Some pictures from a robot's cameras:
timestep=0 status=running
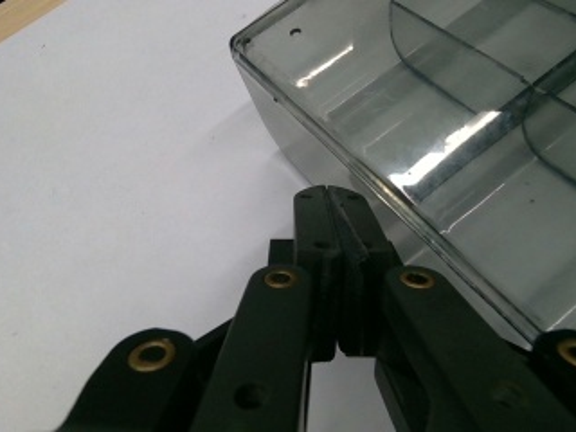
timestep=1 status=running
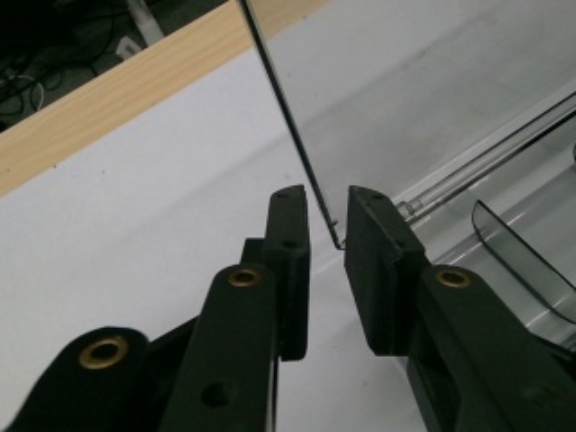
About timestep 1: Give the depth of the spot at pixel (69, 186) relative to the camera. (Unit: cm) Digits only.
25.2

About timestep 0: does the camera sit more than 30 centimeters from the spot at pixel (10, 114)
no

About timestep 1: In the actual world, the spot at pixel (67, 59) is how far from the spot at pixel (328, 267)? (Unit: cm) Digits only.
166.7

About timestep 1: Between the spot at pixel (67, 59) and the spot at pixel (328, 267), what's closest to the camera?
spot at pixel (328, 267)

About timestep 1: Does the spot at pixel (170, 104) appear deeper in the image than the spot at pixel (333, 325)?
yes

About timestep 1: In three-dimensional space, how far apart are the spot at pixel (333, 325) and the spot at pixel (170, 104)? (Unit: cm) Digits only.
18.3

